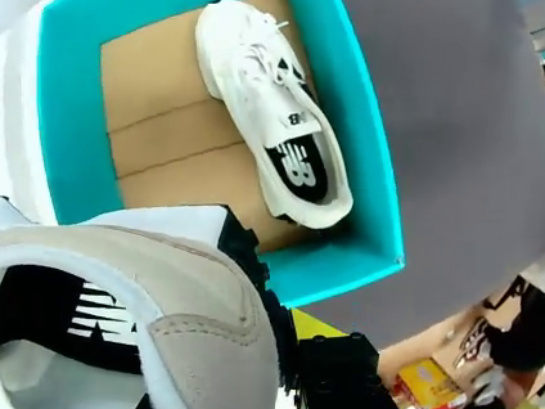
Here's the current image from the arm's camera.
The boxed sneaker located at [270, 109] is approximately 7 cm in width.
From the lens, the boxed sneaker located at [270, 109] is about 23 cm away.
